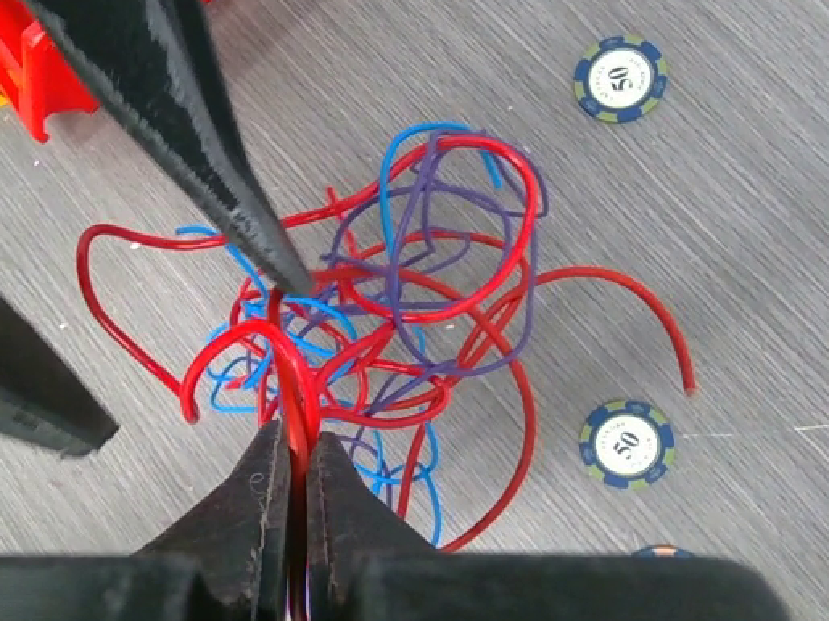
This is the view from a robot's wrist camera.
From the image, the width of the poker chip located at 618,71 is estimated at four centimetres.
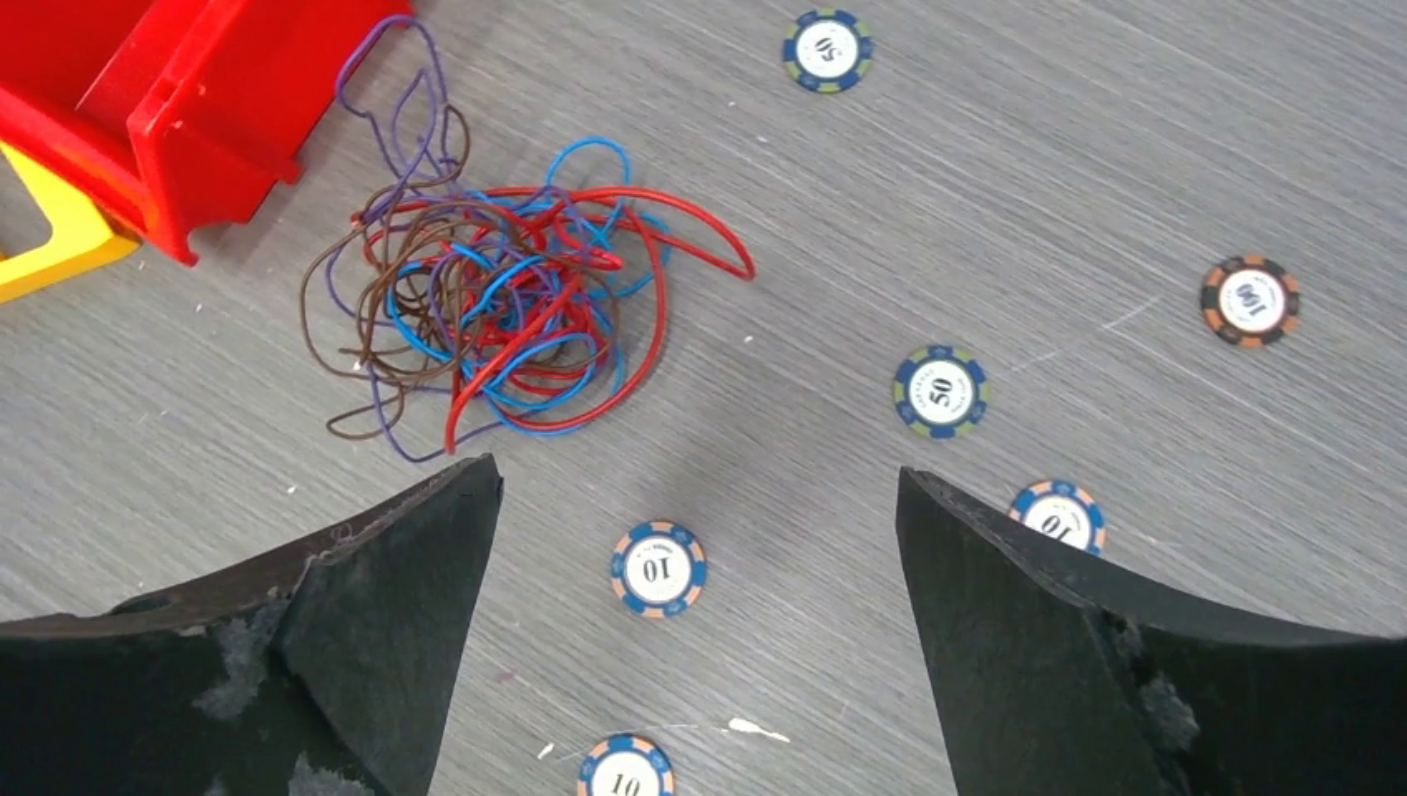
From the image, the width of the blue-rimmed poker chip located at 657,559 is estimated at four centimetres.
